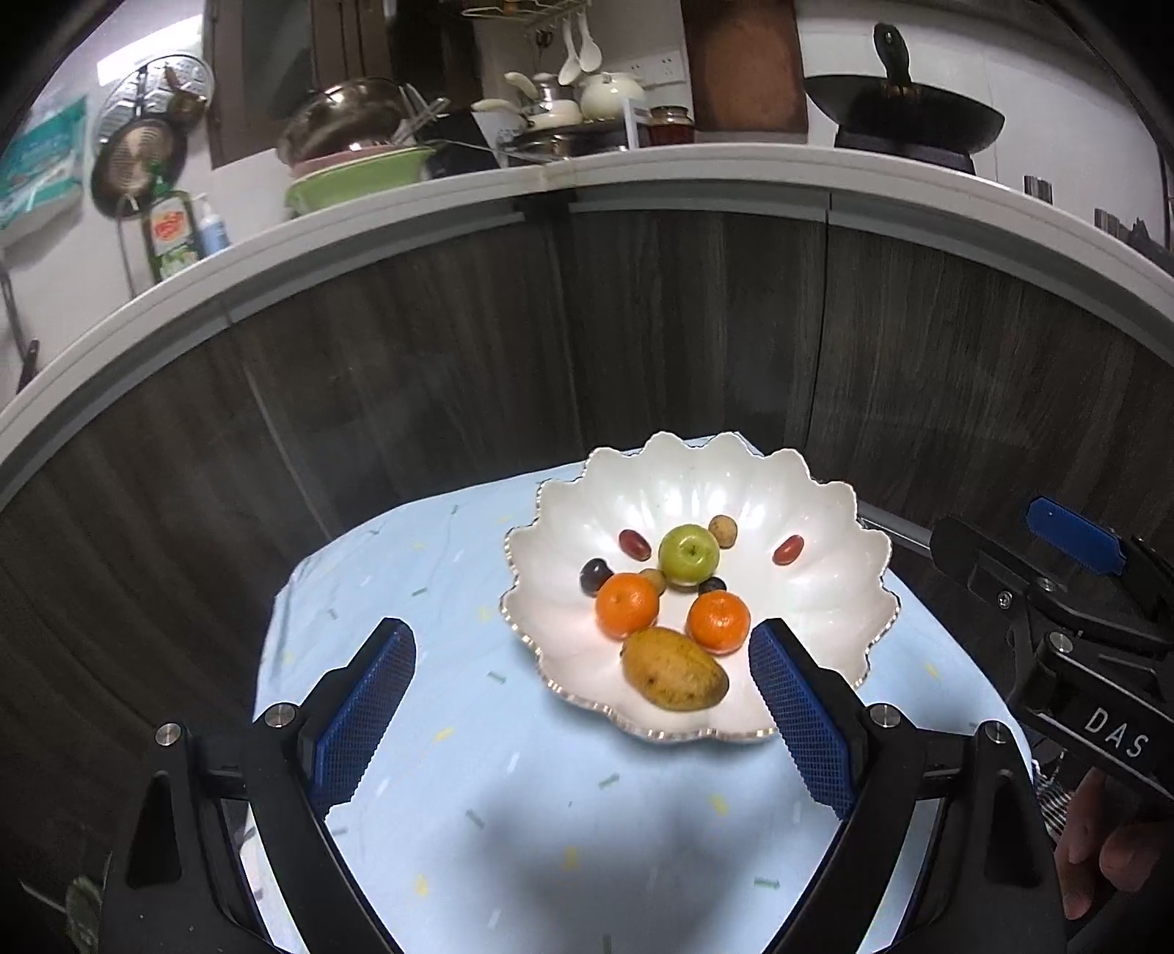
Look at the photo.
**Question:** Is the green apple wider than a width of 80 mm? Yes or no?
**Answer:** no

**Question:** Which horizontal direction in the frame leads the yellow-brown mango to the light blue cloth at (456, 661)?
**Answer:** left

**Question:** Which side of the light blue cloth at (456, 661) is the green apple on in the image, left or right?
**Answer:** right

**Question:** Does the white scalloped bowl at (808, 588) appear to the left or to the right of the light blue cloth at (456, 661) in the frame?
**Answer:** right

